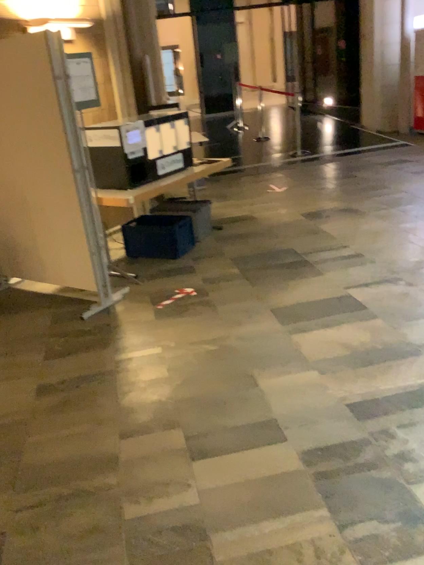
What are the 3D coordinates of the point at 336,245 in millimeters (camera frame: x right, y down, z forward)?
(1104, -329, 4849)

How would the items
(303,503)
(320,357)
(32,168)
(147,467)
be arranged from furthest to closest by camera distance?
(32,168) → (320,357) → (147,467) → (303,503)

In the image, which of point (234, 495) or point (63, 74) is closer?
point (234, 495)

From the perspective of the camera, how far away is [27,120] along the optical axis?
12.6 feet

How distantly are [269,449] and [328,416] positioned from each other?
0.36m

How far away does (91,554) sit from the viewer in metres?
1.95

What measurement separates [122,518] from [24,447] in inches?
29.4

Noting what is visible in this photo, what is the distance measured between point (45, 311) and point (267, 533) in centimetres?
274

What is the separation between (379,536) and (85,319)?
2592mm

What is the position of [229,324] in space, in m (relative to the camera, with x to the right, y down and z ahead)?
(0.11, 0.28, 3.61)

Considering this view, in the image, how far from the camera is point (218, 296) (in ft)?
13.4

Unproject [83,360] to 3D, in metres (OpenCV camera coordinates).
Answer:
(-0.80, 0.48, 3.36)

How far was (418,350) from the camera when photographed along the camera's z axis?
3.05 meters

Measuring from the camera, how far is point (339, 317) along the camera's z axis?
3.52m

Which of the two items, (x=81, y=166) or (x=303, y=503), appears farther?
(x=81, y=166)

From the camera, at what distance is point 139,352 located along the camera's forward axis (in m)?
3.38

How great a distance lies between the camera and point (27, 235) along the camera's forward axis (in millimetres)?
4350

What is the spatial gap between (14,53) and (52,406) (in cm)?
240

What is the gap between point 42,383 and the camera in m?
3.14

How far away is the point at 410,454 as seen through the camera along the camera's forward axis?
2.27m

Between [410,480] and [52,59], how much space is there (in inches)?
126

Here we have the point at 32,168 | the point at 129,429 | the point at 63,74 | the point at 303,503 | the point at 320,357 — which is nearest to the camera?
the point at 303,503

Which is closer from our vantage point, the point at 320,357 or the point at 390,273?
the point at 320,357
